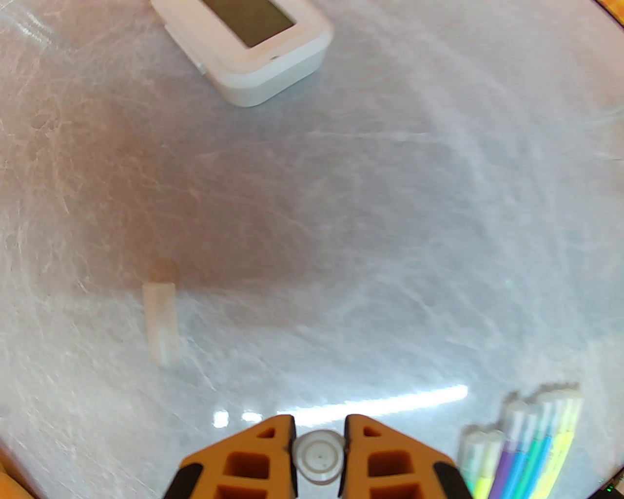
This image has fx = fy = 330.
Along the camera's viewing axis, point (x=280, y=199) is 14.1 cm out.
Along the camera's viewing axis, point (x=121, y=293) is 13.8 cm out.
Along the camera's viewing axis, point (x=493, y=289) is 15.7 cm out.
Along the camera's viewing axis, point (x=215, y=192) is 13.7 cm out.
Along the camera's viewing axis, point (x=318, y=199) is 14.2 cm out.
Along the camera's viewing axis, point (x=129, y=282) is 13.8 cm out.
